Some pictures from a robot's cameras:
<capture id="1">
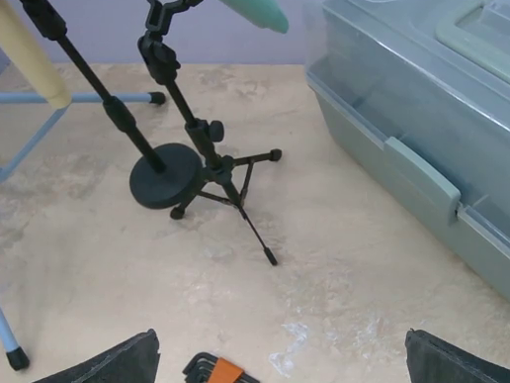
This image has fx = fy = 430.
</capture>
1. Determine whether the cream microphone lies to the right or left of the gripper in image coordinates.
left
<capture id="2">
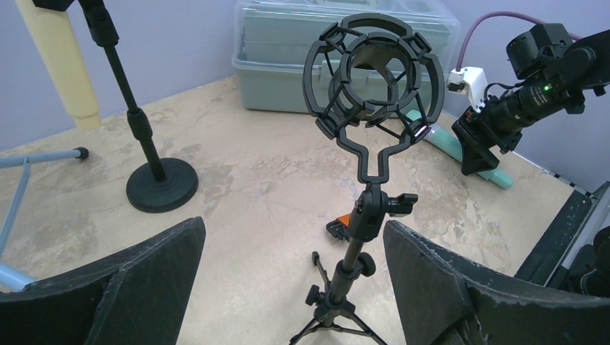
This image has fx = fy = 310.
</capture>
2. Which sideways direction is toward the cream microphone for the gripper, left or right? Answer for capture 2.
left
